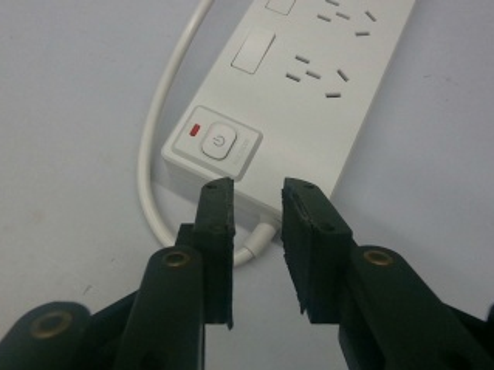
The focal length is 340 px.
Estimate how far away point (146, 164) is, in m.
0.181
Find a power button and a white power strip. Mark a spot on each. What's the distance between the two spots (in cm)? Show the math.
Power button: pixel (220, 135), depth ≈ 16.6 cm
White power strip: pixel (267, 129), depth ≈ 16.9 cm
Offset in the image plane ≈ 2.4 cm
Depth offset = 16.9 - 16.6 = 0.3 cm
Distance = √(offset in the image plane² + depth offset²) = √(2.4² + 0.3²) = 2.4 cm
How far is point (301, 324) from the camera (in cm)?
16.6
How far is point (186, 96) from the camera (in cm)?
20.3
